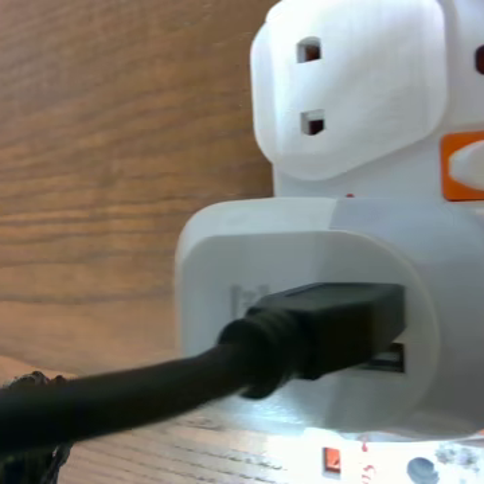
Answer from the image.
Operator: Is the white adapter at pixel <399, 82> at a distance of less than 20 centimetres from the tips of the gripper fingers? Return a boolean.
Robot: true
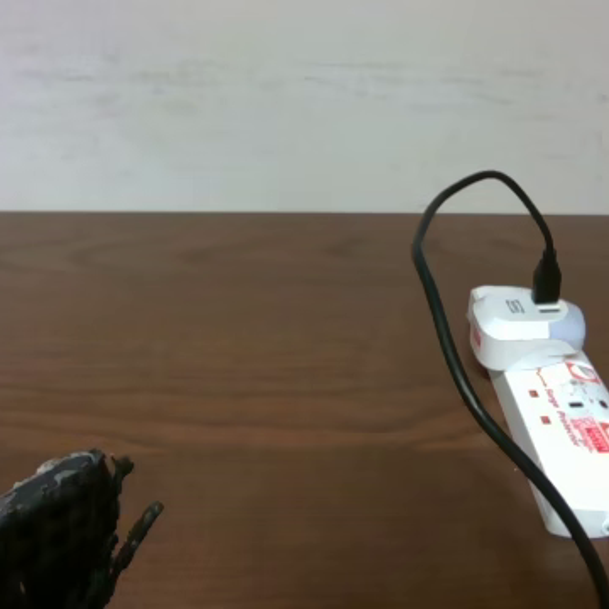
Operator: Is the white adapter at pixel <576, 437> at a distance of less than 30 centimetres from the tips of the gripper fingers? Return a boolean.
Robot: true
